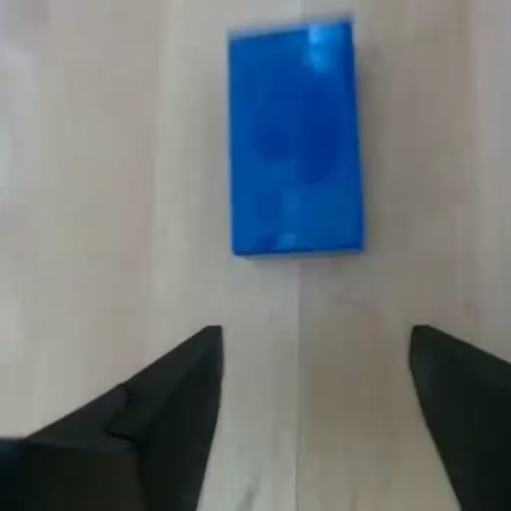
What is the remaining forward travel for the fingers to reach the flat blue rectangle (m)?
0.019 metres
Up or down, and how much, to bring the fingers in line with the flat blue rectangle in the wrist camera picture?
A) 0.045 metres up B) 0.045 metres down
A
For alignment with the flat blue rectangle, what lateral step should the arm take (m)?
0.004 metres to the left
